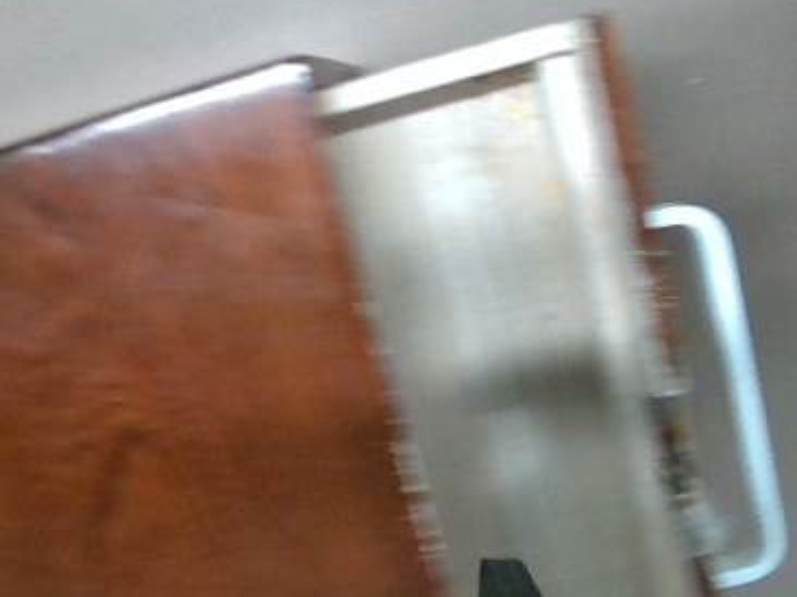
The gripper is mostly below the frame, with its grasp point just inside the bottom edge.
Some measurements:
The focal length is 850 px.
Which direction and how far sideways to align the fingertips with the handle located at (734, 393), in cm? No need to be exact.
27 centimetres right, roughly.
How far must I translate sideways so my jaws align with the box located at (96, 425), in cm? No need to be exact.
Close to 6 centimetres left.
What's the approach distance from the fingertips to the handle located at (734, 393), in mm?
Something like 316 millimetres.
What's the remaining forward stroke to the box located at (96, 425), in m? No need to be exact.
It's 0.16 metres.
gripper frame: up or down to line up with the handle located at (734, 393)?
You'd move down.
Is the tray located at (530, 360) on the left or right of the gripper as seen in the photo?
Confirmed: right.
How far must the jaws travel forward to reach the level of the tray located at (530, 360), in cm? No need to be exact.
Close to 21 centimetres.
